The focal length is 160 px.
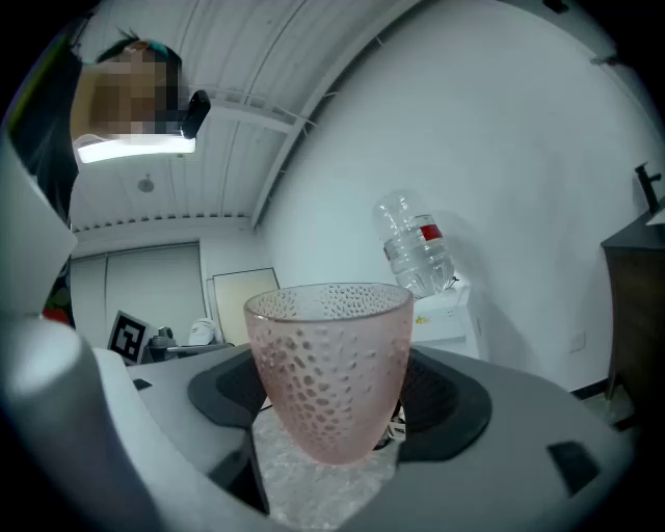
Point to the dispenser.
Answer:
(443,308)

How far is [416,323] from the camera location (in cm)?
51.0

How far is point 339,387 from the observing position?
0.050 m

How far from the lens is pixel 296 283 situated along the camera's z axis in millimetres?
1643

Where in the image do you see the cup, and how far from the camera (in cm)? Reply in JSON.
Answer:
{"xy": [327, 364], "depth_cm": 4.9}

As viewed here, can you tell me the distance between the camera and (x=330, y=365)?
0.162 ft

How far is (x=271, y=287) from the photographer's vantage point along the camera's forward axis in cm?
193.5
